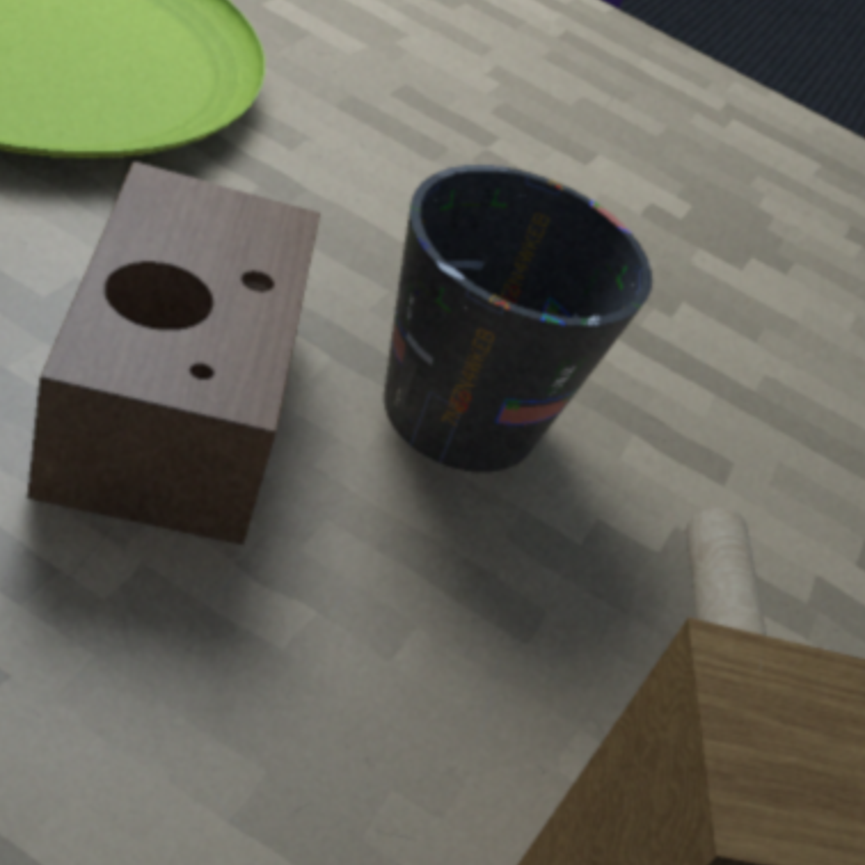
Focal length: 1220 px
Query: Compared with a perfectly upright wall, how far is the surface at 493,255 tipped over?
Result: 9 degrees
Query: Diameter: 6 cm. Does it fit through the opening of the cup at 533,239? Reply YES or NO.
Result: YES
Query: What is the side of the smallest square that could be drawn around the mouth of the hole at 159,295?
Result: 4 cm
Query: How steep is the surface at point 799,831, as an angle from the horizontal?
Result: 0 degrees
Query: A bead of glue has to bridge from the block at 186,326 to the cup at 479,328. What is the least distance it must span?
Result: 4 cm
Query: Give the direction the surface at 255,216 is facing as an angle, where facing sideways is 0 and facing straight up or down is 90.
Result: 90 degrees
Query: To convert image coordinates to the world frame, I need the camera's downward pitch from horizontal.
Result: 42 degrees
